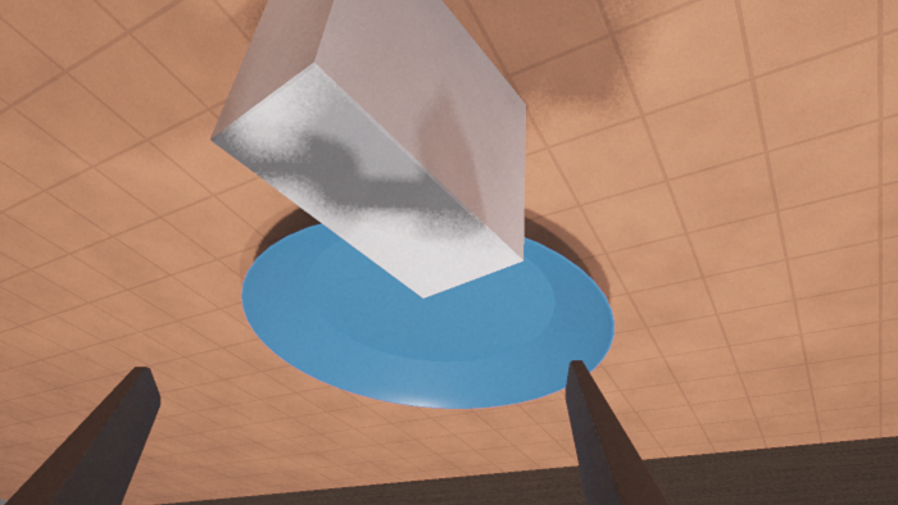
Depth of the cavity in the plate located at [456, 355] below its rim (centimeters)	2.4
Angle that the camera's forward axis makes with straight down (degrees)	53
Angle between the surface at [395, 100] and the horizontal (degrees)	90
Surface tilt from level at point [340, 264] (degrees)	0
